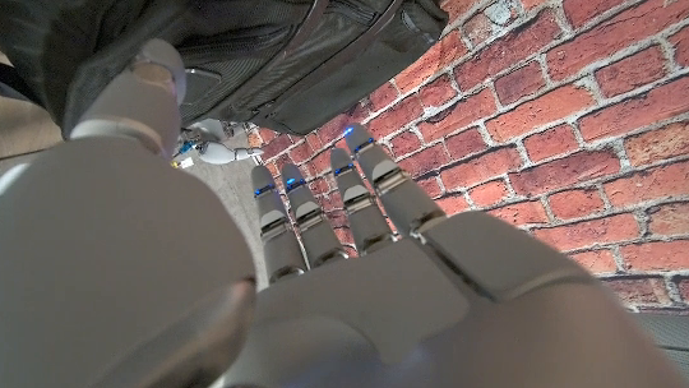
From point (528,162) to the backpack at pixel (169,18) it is 0.738 m.
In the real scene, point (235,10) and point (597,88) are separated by 0.674 m, point to point.
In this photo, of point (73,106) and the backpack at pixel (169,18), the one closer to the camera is the backpack at pixel (169,18).
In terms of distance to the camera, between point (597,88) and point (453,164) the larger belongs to point (453,164).
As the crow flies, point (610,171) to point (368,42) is 0.573 m.
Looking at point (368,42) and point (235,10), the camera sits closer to point (235,10).
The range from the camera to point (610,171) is 0.620 m.
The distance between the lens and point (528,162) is 0.689 m.
